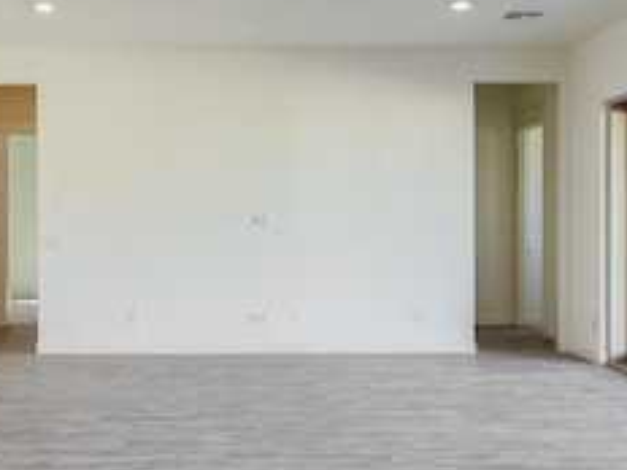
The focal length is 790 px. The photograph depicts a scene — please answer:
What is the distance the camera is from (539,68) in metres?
7.77

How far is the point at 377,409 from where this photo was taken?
535cm

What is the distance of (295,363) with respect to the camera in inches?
278

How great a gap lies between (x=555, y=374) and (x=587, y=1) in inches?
118

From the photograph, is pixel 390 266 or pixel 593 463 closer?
pixel 593 463

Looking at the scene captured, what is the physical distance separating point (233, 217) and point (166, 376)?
1860 millimetres

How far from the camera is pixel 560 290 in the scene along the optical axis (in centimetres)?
807

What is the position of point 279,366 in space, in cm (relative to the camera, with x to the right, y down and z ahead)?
(-32, 115, 691)

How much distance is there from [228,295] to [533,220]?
3927 millimetres

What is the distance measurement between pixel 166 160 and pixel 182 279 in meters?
1.16

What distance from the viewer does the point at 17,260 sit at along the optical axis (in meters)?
12.2

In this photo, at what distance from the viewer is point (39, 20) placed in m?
6.29

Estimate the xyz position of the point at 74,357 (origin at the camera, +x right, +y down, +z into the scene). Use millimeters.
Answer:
(-2254, 1149, 7213)

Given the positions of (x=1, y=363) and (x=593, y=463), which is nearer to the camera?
(x=593, y=463)

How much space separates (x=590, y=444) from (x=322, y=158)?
3.92m

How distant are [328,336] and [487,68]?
3017mm

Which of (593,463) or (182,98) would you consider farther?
(182,98)

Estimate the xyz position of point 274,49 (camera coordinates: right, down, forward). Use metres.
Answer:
(-0.40, -1.79, 7.58)

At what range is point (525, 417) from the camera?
519 centimetres

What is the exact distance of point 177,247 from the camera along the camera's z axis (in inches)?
297

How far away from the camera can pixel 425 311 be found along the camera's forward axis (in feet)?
25.3
